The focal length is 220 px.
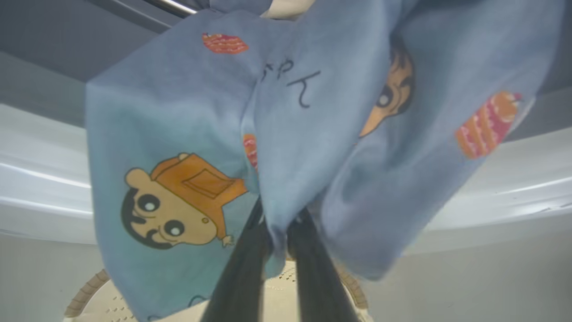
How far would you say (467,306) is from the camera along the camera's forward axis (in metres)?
0.372

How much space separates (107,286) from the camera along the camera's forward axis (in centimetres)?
19.8

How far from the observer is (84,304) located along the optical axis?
7.12 inches

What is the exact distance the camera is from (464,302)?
374 mm

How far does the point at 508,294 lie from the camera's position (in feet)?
1.305

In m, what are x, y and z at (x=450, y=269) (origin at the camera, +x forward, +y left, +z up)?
(0.399, -0.310, -0.213)

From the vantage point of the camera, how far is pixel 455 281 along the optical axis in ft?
1.280

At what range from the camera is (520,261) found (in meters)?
0.438

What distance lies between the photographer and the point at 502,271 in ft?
1.375

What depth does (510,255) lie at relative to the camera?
0.440 m
